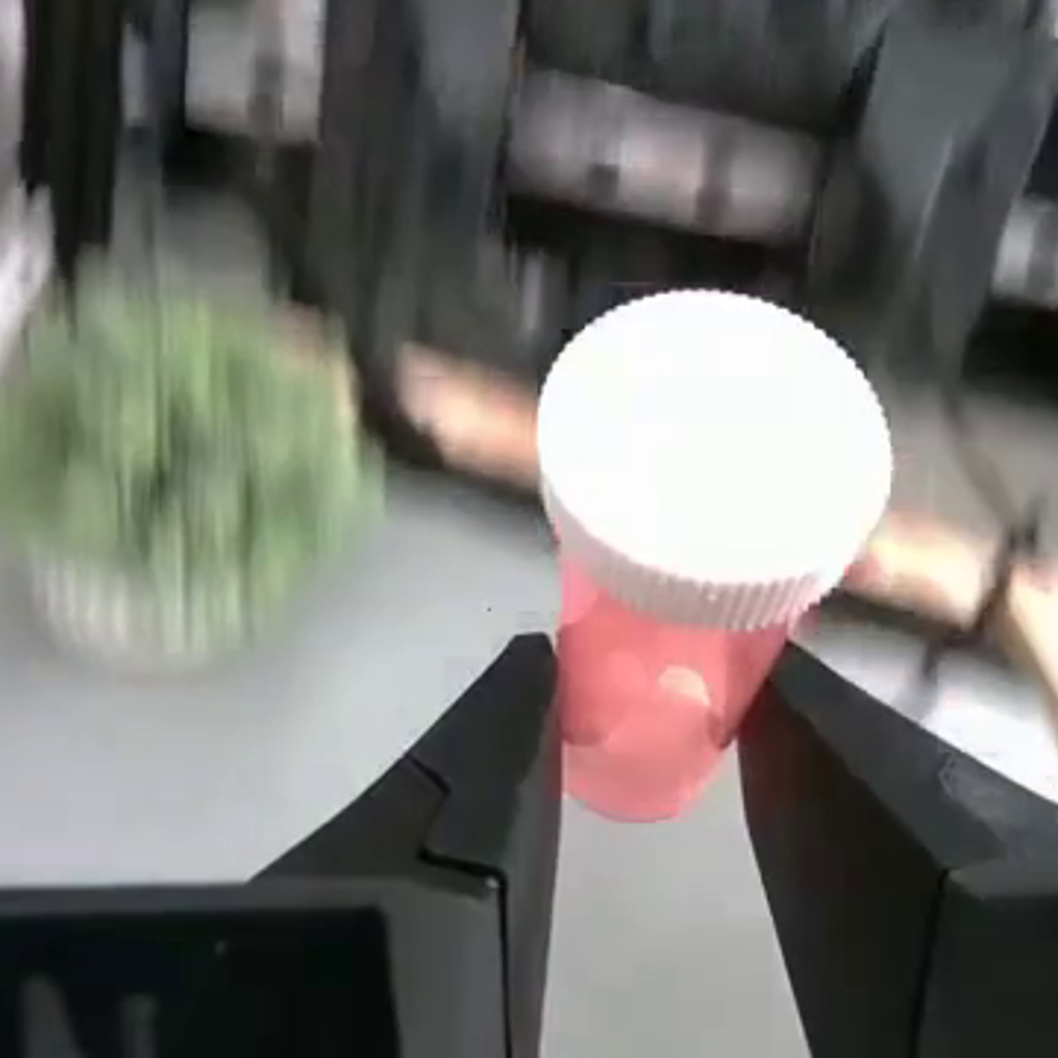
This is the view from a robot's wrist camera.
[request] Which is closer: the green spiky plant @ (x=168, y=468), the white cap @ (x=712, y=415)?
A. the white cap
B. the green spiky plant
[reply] A
